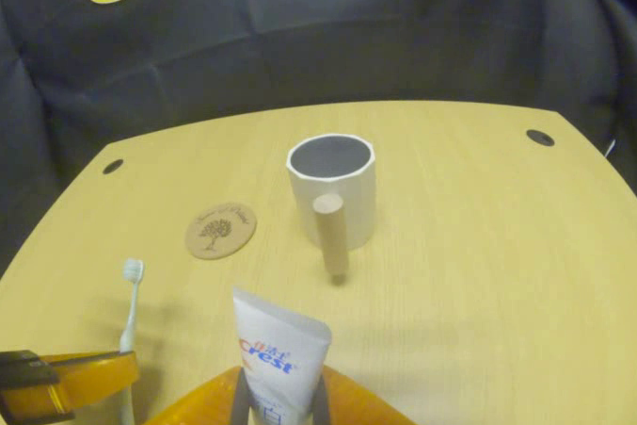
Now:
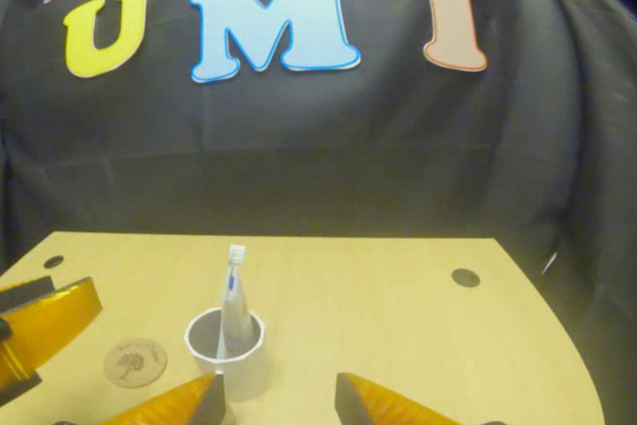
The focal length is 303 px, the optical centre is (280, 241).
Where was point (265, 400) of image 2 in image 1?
[373, 249]
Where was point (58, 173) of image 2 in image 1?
[101, 92]
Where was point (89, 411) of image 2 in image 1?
[176, 292]
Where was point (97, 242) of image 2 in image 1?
[155, 139]
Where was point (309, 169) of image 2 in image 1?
[367, 44]
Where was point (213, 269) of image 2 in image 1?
[284, 136]
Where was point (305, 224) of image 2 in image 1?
[371, 98]
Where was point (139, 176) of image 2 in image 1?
[191, 73]
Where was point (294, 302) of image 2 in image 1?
[381, 156]
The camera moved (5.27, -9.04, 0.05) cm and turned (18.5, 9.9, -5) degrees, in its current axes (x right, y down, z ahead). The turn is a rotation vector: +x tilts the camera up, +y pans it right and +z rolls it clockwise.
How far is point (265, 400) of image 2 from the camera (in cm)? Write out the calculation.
Same point in image 1: (373, 249)
Lens distortion: too large to triangulate
Depth by eye: about 28.5 cm
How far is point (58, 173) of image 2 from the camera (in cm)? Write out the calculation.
Same point in image 1: (101, 92)
Lens distortion: too large to triangulate
Depth by eye: about 70.8 cm
